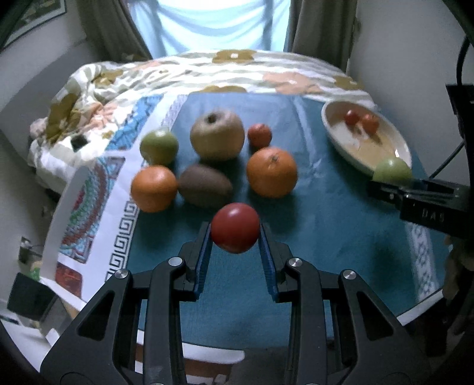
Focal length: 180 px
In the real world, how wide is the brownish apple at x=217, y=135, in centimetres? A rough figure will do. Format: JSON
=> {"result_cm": 7}
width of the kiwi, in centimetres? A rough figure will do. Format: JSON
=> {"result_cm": 6}
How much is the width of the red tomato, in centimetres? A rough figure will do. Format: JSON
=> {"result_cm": 3}
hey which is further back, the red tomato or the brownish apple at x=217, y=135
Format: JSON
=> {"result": "brownish apple"}
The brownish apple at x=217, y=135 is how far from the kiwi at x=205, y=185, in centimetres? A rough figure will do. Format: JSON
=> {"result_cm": 6}
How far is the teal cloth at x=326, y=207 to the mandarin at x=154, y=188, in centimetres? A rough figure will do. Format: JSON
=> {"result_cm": 20}
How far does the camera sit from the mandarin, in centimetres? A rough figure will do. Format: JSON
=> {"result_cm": 18}
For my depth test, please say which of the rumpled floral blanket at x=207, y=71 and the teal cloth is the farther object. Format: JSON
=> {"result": "rumpled floral blanket"}
